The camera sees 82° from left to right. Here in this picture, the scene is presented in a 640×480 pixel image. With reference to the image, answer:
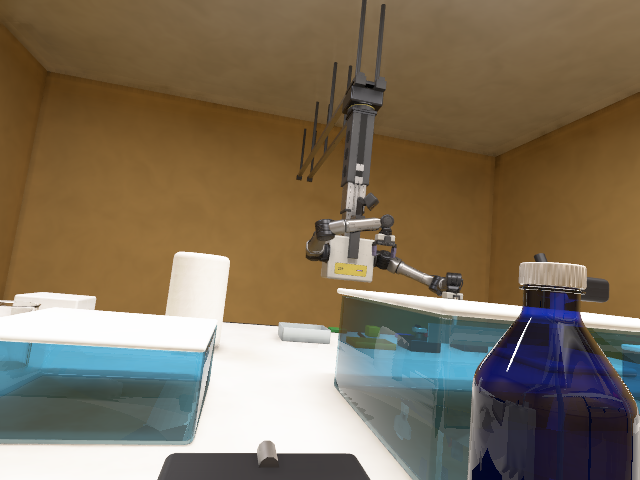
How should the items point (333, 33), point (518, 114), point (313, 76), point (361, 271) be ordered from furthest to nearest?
point (518, 114)
point (313, 76)
point (333, 33)
point (361, 271)

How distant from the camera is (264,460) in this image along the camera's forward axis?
388 millimetres

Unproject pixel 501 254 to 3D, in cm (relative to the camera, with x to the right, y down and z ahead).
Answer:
(274.8, 22.0, 555.2)

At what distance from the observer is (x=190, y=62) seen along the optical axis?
4.130m

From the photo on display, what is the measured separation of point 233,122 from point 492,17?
3358mm

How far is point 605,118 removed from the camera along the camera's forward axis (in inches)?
163.80

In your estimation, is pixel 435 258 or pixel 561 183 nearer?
pixel 561 183

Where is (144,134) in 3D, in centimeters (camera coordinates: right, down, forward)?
(-231.5, -139.2, 483.7)

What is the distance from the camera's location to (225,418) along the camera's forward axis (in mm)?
633

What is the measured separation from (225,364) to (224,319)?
4041 millimetres

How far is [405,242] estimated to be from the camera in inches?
216.63

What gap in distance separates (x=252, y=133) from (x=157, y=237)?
1908mm

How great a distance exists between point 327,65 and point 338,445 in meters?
4.001

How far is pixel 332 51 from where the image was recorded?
144.71 inches

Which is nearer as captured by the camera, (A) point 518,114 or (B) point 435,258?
(A) point 518,114

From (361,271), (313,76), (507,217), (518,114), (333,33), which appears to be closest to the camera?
(361,271)

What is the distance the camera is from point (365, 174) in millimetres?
2385

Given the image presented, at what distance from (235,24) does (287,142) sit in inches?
76.86

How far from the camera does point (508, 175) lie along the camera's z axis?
5.614 m

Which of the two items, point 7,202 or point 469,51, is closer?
point 469,51

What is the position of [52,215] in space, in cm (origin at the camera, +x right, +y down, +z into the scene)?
(-329.9, -30.2, 452.2)

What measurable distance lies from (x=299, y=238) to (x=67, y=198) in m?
2.963

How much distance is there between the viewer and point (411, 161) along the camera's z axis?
564.2 centimetres
